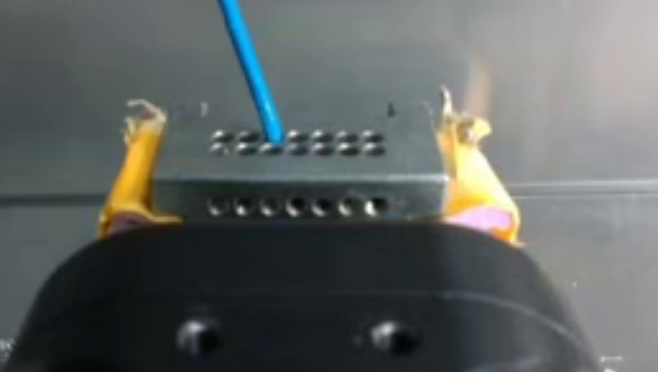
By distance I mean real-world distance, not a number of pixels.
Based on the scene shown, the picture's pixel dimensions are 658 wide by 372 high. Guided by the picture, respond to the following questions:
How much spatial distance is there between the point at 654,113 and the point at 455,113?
0.170 ft

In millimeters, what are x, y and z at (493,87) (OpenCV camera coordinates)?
(46, -27, 218)

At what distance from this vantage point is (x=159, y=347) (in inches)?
2.89

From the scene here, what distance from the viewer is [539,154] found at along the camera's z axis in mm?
220

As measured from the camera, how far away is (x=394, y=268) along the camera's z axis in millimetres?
86

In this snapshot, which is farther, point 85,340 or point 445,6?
point 445,6

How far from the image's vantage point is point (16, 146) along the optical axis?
0.25 metres

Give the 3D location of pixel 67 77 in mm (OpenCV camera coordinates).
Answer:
(-83, -34, 238)

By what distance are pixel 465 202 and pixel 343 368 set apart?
0.05m

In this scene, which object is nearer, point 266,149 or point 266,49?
point 266,149

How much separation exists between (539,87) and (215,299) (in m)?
0.16

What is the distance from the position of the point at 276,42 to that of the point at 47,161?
87mm

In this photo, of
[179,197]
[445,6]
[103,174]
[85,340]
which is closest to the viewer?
[85,340]

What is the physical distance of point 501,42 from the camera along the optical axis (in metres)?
0.21

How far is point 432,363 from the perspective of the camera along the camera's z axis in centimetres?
7.4

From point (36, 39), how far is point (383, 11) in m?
0.11

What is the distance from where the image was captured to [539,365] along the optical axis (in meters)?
0.08

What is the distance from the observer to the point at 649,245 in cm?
22.2

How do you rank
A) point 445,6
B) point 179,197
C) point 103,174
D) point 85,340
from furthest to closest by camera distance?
point 103,174, point 445,6, point 179,197, point 85,340

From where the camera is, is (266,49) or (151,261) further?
(266,49)

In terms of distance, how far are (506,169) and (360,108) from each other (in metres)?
0.04

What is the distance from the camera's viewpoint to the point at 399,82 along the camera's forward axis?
8.72 inches

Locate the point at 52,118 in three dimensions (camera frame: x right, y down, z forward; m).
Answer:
(-0.090, -0.022, 0.242)
